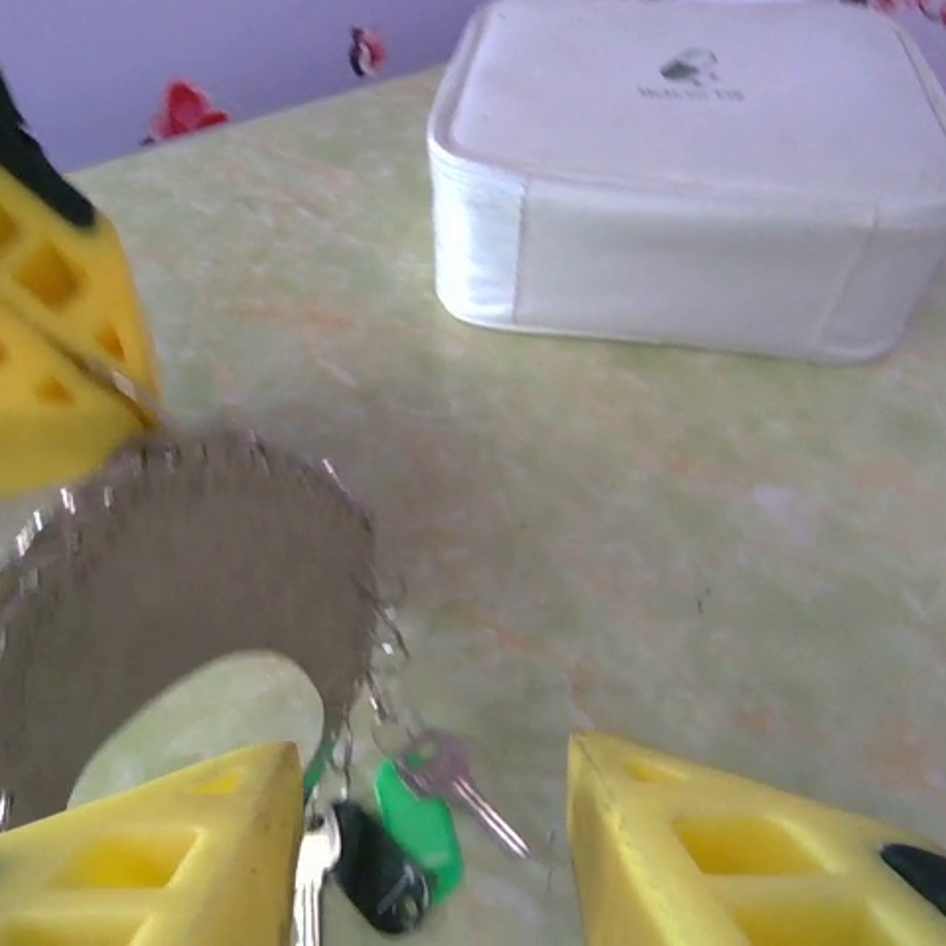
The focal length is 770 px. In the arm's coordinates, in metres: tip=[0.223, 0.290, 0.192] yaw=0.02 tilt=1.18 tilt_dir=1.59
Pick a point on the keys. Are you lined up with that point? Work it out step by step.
Keys: pixel (418, 838)
Spot straight below the gripper: below the image
Offset right in the image ≈ -0.007 m
Offset up in the image ≈ 0.043 m
Image right, in the arm's axes = (cos(yaw), sin(yaw)) = (cos(0.02), sin(0.02)) = (1.000, 0.020)
Image up, in the arm's axes = (-sin(yaw), cos(yaw)) = (-0.020, 1.000)
Move = offset right × image right + offset up × image up = -0.007 × (1.000, 0.020) + 0.043 × (-0.020, 1.000) = (-0.008, 0.043) m
New position = tip + move = (0.223, 0.290) + (-0.008, 0.043) = (0.215, 0.333) m
Distance to move = √((-0.008)² + 0.043²) = 0.044 m
Lined up (within 0.02 m)? 0.044 ≥ 0.02, so no
